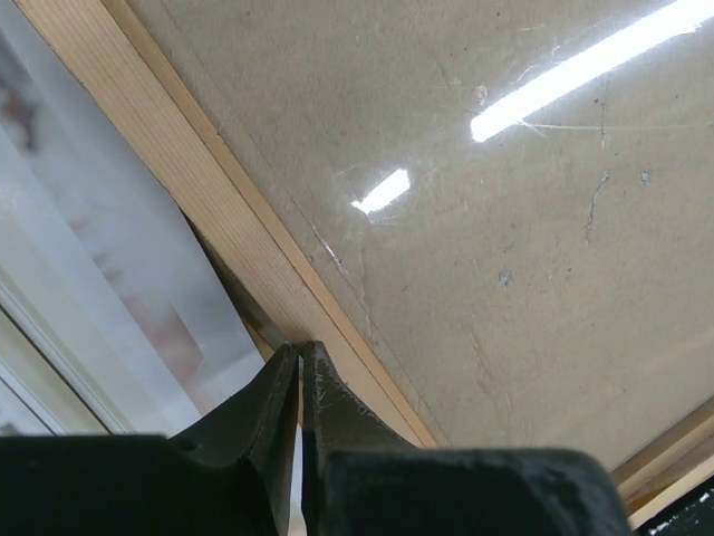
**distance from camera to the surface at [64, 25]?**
10.2 centimetres

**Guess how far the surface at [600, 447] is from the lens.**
26.0 centimetres

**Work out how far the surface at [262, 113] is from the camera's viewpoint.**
13.8 centimetres

